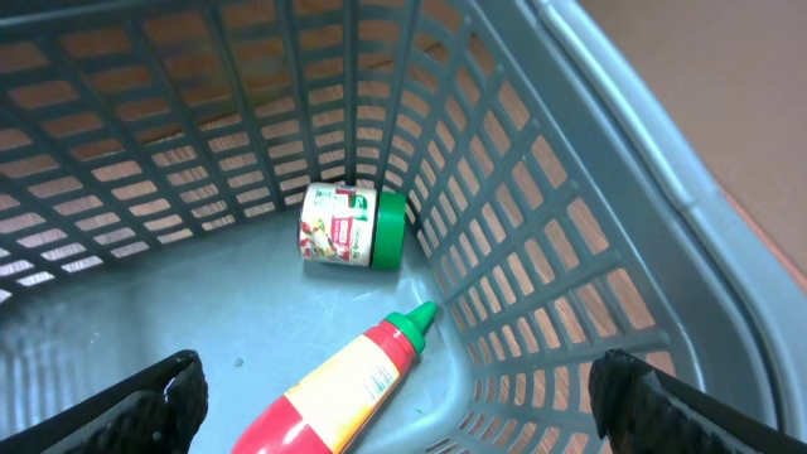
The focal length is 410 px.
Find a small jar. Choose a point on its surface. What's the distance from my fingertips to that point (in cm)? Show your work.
Where the fingertips would meet: at (399, 372), depth ≈ 9.5 cm
Small jar: at (351, 228), depth ≈ 32.4 cm
Ahead = object depth − fingertip depth = 32.4 − 9.5 = 22.9 cm
Right of the fingertips ≈ -4.1 cm
Down from the fingertips ≈ -3.3 cm
Straight-line distance = √(ahead² + right² + down²) = √(22.9² + (-4.1)² + (-3.3)²) = 23.5 cm
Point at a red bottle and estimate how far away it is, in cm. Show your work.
Pixel: (312, 421)
Edges: (323, 365), (366, 421)
Apparent span = √((366 − 323)² + (421 − 365)²) = 71 px
Physical span ≈ 4.9 cm
Depth = focal length × physical span / apparent span = 410 × 4.9 / 71 = 28.3 cm
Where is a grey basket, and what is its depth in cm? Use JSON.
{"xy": [376, 120], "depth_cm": 31.4}
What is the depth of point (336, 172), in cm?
35.5
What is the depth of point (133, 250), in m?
0.337
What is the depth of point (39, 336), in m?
0.320
